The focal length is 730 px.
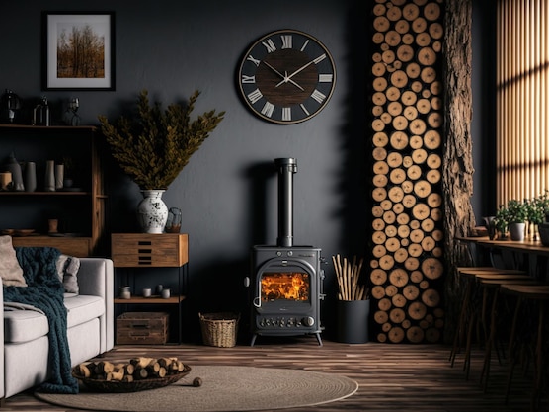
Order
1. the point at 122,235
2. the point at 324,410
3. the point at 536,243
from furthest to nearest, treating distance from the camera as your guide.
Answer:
1. the point at 122,235
2. the point at 536,243
3. the point at 324,410

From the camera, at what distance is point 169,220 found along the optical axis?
607 centimetres

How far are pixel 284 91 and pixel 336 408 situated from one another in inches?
123

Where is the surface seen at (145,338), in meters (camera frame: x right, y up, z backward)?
(-1.00, -1.02, -5.70)

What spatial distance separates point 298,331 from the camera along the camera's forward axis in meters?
5.56

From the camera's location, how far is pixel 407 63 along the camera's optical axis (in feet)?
19.4

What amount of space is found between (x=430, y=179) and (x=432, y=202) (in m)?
0.18

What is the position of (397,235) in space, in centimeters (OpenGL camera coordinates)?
(99, -24, -587)

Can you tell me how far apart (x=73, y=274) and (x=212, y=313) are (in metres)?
1.34

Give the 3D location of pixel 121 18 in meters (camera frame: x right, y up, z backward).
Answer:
(-1.27, 1.57, -6.15)

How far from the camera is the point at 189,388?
4.13 m

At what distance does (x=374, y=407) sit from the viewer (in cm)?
376

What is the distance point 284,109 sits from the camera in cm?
614

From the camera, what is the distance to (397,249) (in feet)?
19.2

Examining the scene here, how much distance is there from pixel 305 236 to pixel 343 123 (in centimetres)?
100

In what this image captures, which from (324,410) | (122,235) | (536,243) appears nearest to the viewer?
(324,410)

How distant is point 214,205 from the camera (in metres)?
6.14

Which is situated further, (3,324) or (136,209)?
(136,209)

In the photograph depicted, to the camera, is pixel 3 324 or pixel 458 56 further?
pixel 458 56

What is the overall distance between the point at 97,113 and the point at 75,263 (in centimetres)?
159

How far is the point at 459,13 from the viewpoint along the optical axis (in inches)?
232

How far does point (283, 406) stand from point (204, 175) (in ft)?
9.15

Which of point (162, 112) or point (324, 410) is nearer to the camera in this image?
point (324, 410)
